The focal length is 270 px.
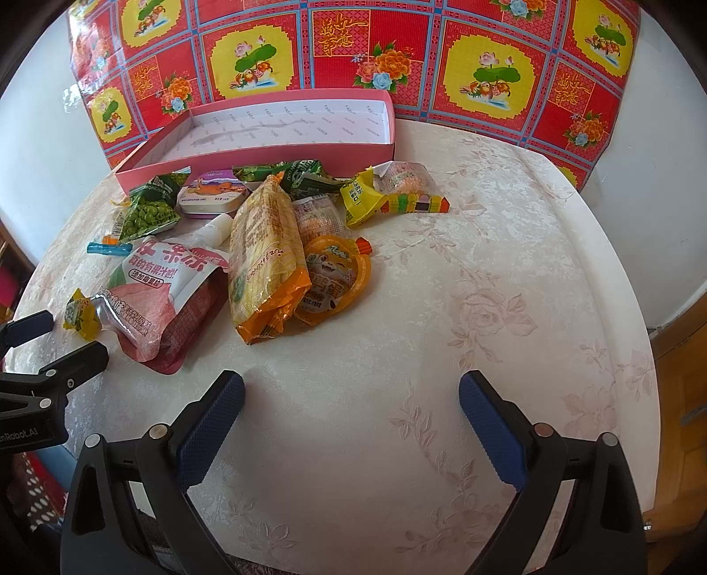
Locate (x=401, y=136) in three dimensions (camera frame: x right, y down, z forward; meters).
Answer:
(0.051, -0.170, 0.250)

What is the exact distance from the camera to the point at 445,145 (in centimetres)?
24.2

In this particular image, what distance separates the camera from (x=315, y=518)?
8.3cm

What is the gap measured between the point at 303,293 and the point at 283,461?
0.07m

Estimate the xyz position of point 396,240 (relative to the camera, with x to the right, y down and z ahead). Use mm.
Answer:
(26, -34, 162)

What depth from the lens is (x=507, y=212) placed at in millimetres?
180

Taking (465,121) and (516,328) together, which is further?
(465,121)

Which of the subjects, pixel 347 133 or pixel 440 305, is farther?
pixel 347 133

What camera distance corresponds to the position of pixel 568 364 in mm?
114

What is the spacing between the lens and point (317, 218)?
14.1cm

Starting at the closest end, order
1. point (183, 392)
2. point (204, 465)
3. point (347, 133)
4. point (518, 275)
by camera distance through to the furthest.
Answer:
point (204, 465) < point (183, 392) < point (518, 275) < point (347, 133)

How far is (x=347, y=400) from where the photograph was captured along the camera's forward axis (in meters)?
0.11

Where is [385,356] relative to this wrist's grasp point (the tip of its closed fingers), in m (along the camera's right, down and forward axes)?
(0.014, -0.009, -0.007)

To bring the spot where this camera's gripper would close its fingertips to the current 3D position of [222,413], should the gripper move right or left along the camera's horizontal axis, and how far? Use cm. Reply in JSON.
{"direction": "left", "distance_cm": 5.0}

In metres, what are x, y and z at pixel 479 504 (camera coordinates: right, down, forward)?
(0.055, 0.089, 0.083)

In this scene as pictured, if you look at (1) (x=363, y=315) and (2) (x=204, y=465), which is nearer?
(2) (x=204, y=465)

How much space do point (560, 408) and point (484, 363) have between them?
5.4 cm

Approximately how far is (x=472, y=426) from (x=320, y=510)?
0.07 metres

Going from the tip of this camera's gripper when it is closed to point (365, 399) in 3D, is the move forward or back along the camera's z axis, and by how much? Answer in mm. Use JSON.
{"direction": "back", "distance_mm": 18}

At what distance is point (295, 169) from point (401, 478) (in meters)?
0.17

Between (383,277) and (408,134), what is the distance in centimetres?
20.5

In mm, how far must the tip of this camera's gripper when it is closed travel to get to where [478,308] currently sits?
73

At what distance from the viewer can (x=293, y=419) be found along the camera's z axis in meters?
0.11

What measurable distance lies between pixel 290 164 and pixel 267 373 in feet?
0.40

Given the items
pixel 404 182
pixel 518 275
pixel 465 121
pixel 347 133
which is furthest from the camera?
pixel 465 121

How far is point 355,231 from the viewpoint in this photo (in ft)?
0.54

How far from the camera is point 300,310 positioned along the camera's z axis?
0.12 m
